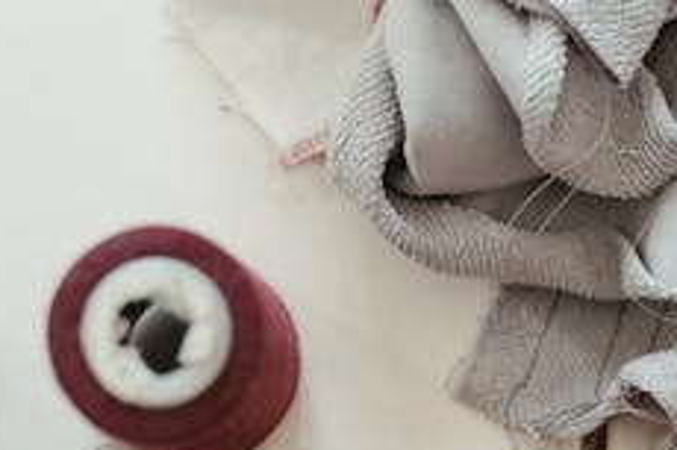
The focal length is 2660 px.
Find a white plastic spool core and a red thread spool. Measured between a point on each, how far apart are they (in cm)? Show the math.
White plastic spool core: at (154, 333), depth: about 98.1 cm
Red thread spool: at (175, 345), depth: about 98.4 cm
Gap in the image plane: about 0.9 cm
Depth gap = 98.4 - 98.1 = 0.3 cm
Straight-line distance = sqrt(gap in the image plane^2 + depth gap^2) = sqrt(0.9^2 + 0.3^2) = 0.9 cm
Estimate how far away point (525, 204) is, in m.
1.068
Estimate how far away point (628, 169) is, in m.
1.033
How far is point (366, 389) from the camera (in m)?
1.085
